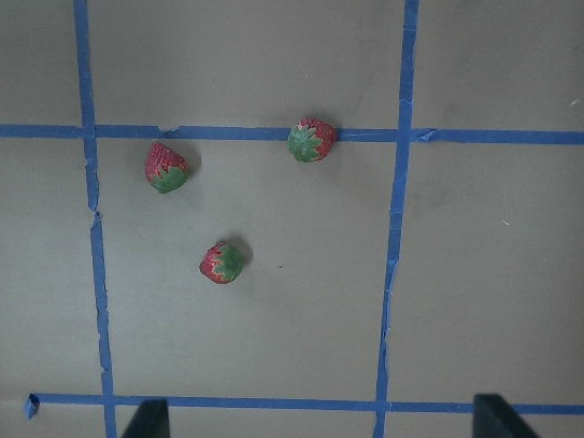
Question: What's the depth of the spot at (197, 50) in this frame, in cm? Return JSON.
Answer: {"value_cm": 37.0}

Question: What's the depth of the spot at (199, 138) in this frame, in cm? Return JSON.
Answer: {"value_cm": 38.6}

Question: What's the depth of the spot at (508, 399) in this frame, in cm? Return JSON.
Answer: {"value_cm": 43.9}

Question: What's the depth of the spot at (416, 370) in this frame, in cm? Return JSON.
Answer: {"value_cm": 43.2}

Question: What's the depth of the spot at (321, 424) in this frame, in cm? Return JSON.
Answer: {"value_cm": 44.5}

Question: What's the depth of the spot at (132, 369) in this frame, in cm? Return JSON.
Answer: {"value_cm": 43.1}

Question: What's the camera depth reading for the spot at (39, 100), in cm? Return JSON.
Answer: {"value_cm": 37.8}

